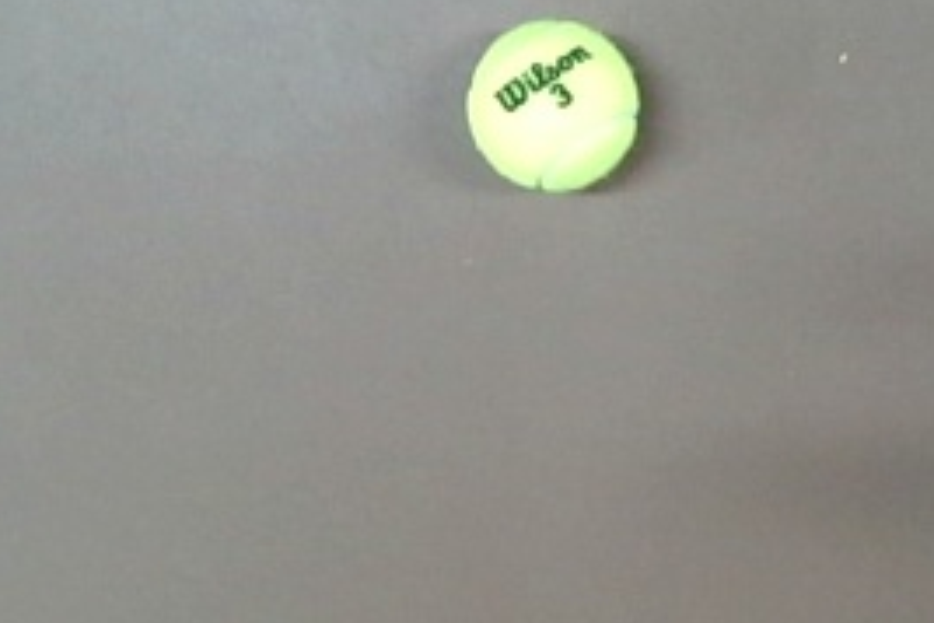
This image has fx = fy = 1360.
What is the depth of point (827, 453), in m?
0.603
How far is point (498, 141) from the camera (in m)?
0.535
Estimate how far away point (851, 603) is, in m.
0.614
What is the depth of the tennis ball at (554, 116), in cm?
53.4
